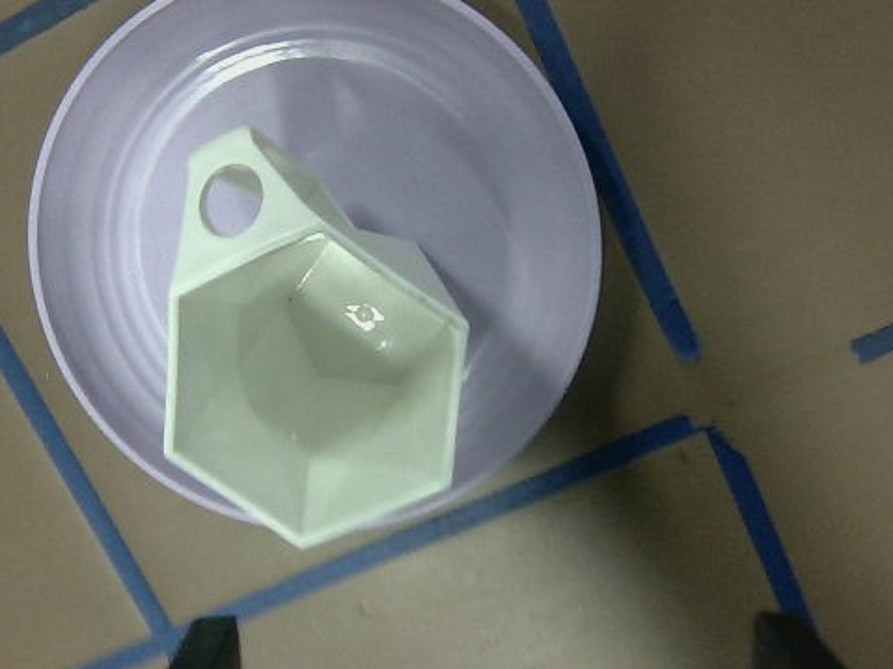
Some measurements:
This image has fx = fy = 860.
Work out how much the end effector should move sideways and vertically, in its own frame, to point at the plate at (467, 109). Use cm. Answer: left 0.1, then up 11.4
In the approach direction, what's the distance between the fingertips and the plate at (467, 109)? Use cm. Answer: 15.1
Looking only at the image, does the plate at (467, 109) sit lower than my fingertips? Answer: no
